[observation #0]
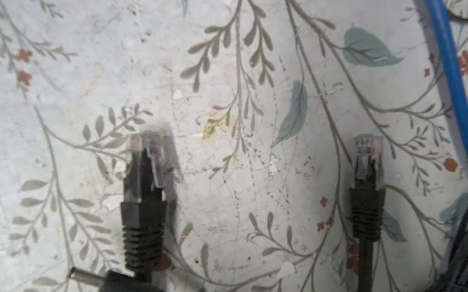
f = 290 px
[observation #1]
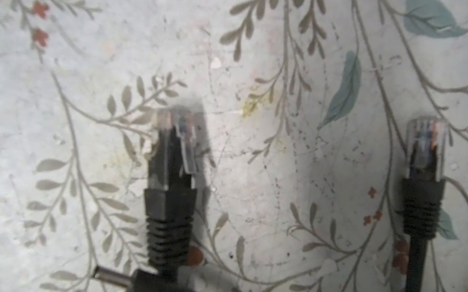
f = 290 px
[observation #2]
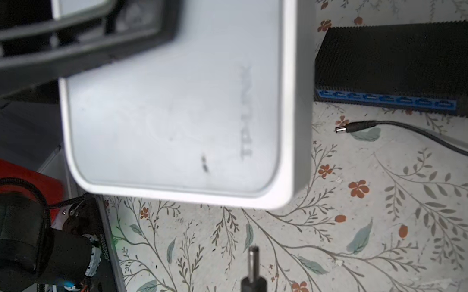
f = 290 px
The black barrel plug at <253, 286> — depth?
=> 8.8 cm.
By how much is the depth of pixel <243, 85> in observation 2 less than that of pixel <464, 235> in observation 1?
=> 5.6 cm.
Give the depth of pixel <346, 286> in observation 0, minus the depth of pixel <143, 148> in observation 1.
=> 3.9 cm.
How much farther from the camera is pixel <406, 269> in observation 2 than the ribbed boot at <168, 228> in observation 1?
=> 11.1 cm.
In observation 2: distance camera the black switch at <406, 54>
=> 24.5 cm.
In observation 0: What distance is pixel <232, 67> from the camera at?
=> 11.6 cm.
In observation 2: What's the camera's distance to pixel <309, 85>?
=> 7.0 cm.
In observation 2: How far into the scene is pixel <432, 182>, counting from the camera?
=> 21.3 cm.
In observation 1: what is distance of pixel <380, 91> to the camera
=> 10.9 cm.
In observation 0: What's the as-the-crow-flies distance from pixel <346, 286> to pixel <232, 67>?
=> 10.8 cm.
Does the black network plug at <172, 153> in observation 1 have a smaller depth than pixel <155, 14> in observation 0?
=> Yes.
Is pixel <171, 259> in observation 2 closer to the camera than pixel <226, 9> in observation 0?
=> No.
